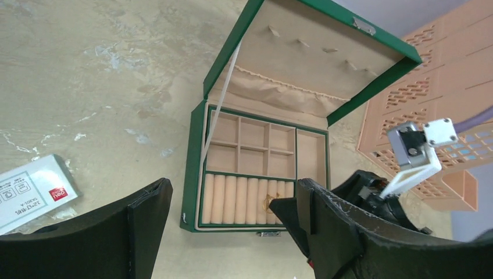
1. Facing the same way as the lens, would the red label seen at column 59, row 193 be off to your left or right?
A: right
B: left
B
2. If the box lid seen at column 319, row 60 is to end up where the red label seen at column 59, row 193 is now, must it go right or left in the camera view?
A: left
B: right
A
3. In the camera view, which side of the box lid seen at column 319, row 60, left or right, faces away from the gripper?
A: right
B: left
A
